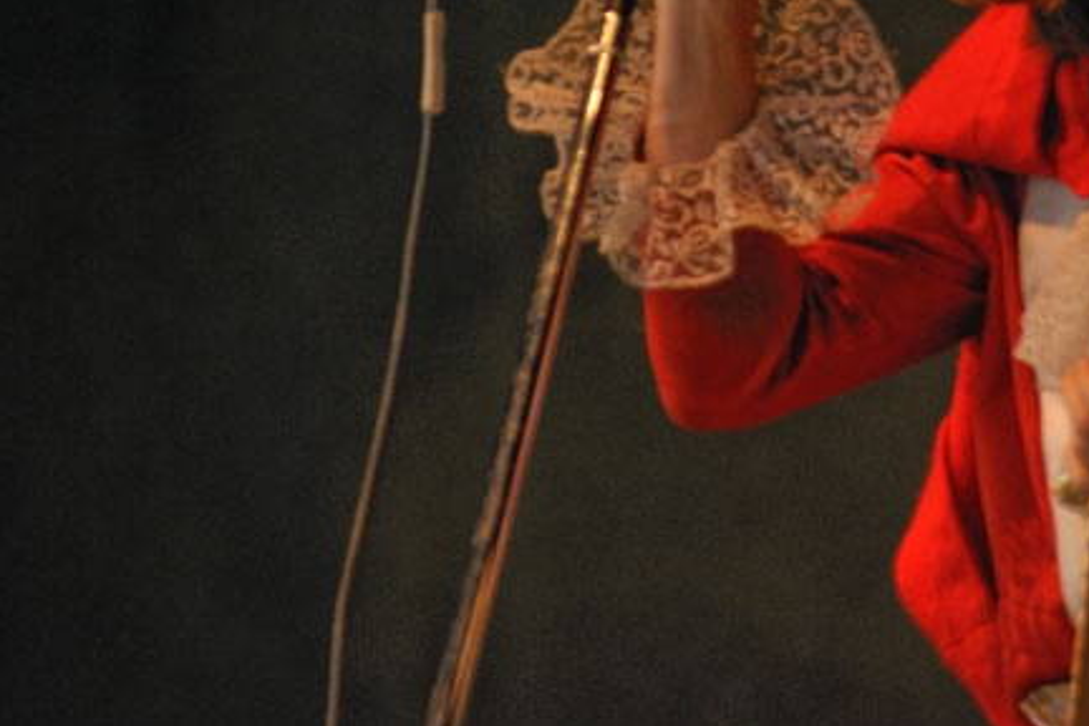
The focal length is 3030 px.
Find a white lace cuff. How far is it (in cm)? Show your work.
Position in the image: (752, 165)
Endpoints: (545, 175), (898, 89)
Size in the image = √((898 - 545)² + (175 - 89)²) = 363 px
True size ≈ 23.0 cm
Depth = focal length · true size / size in the image = 3030 · 23.0 / 363 = 192.0 cm
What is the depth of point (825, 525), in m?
2.662
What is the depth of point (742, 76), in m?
1.913
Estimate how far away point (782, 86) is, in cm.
194.4
